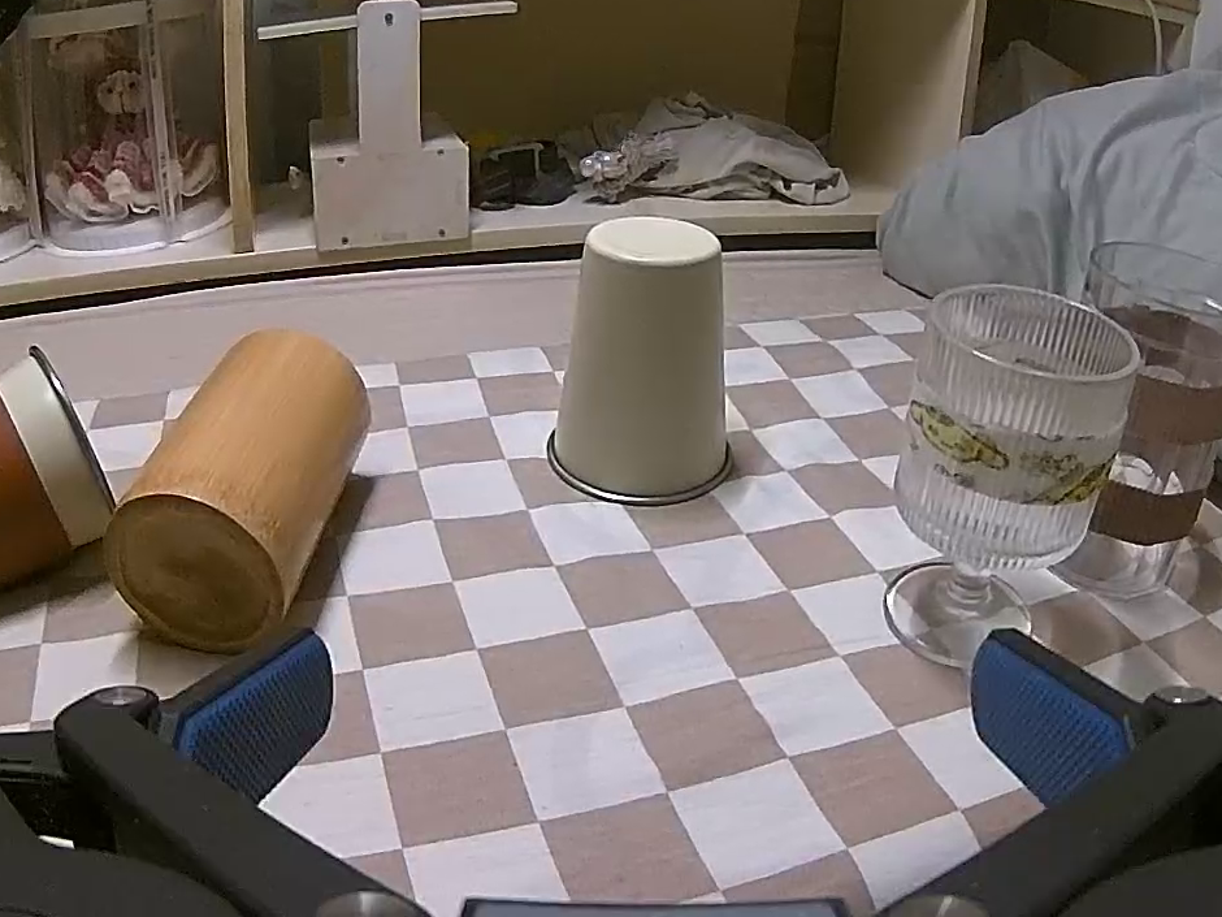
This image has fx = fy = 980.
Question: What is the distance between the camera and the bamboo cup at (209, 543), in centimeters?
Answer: around 28.2cm

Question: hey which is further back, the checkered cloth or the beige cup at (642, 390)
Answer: the beige cup

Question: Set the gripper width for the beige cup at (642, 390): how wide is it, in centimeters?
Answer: around 6.3cm

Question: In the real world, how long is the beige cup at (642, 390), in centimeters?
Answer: around 11.9cm

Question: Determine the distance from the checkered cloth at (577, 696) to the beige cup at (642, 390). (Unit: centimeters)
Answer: around 13.3cm

